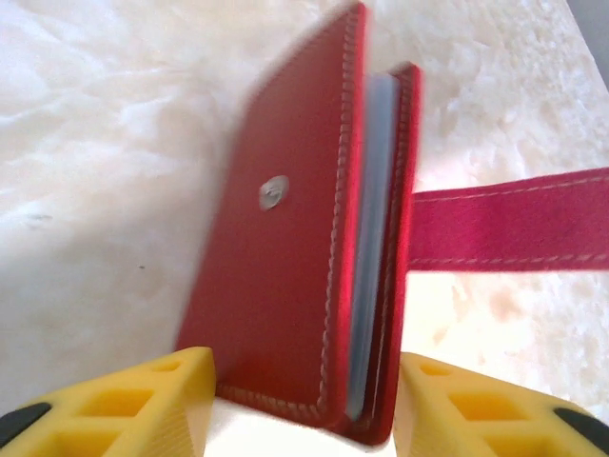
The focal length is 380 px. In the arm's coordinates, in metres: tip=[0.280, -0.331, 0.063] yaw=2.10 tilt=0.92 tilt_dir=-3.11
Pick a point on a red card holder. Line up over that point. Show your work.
Red card holder: at (285, 286)
Where the gripper would land: (301, 368)
Gap right in the image ~ -0.009 m
Gap up in the image ~ 0.019 m
Image right, in the arm's axes = (cos(yaw), sin(yaw)) = (cos(2.10), sin(2.10)) = (-0.505, 0.863)
Image up, in the arm's axes = (-sin(yaw), cos(yaw)) = (-0.863, -0.505)
Move = gap right * image right + gap up * image up = -0.009 * (-0.505, 0.863) + 0.019 * (-0.863, -0.505) = (-0.012, -0.017) m
Target = tip + move = (0.280, -0.331) + (-0.012, -0.017) = (0.268, -0.348) m
Distance to move = sqrt((-0.012)**2 + (-0.017)**2) = 0.021 m
Lined up before moving (within 0.02 m)? 0.021 >= 0.02, so no
